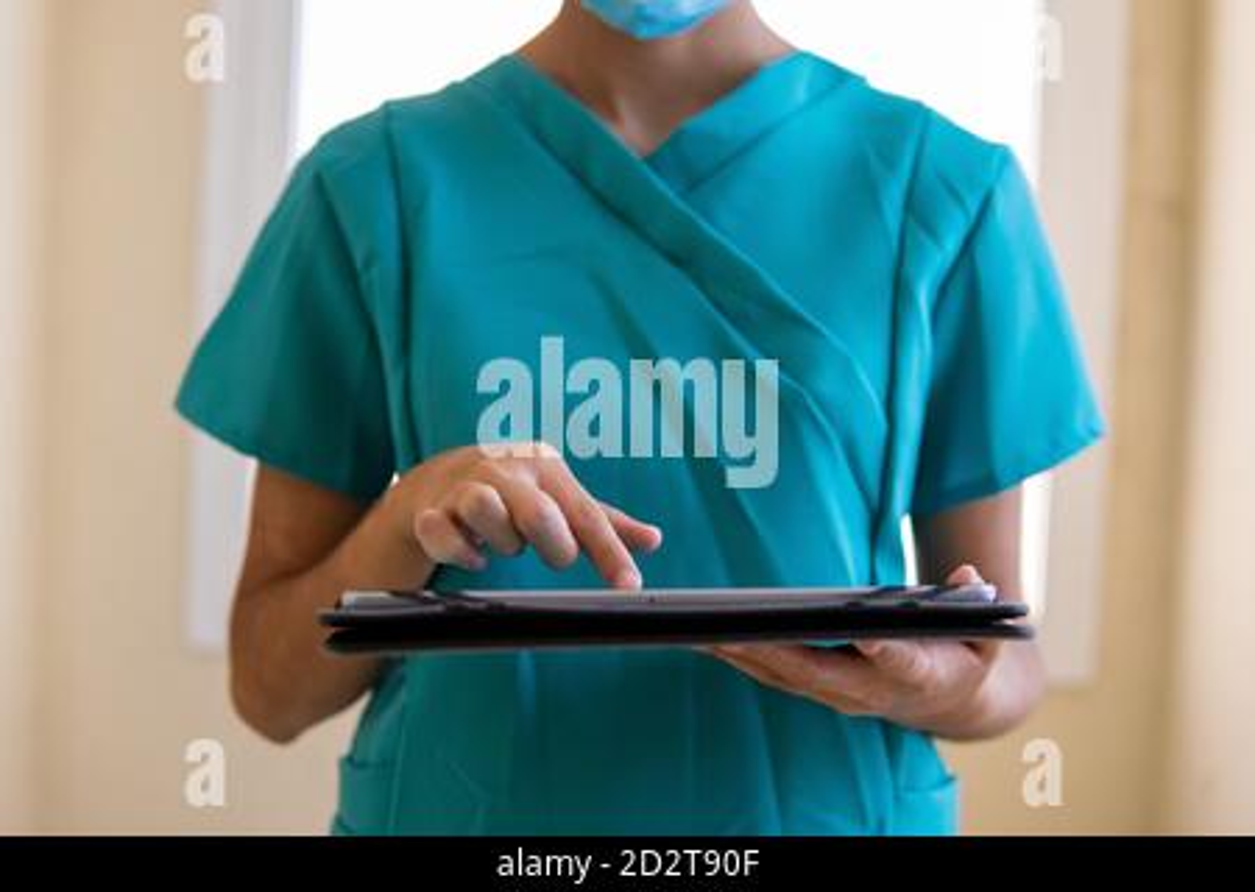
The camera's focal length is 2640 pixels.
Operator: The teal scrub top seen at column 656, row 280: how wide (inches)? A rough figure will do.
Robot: 17 in
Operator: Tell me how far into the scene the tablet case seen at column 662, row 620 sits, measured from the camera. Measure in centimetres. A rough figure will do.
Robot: 102 cm
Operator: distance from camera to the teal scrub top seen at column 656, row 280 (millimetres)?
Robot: 1247 mm
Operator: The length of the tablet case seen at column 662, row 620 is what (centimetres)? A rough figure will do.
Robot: 27 cm
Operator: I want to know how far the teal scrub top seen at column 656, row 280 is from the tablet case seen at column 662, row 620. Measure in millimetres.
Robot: 267 mm
